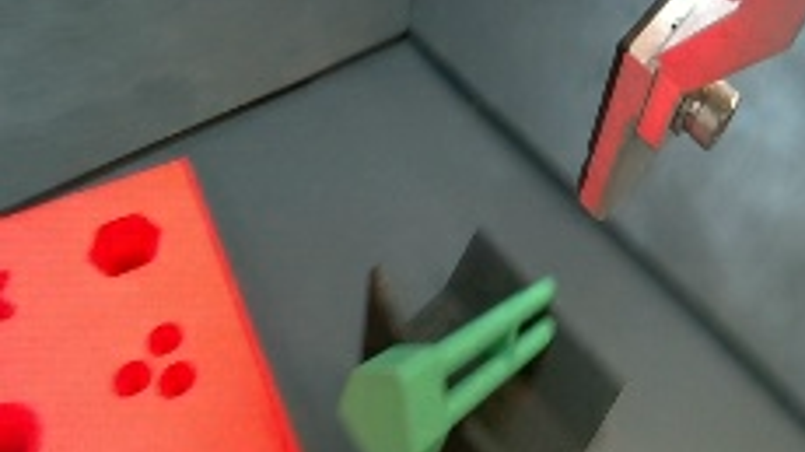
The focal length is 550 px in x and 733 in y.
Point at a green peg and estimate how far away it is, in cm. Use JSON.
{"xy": [400, 408], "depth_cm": 22.3}
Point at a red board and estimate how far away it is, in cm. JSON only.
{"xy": [145, 432], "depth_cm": 24.8}
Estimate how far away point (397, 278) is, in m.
0.39
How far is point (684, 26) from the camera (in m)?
0.10
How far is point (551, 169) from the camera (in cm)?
49.0
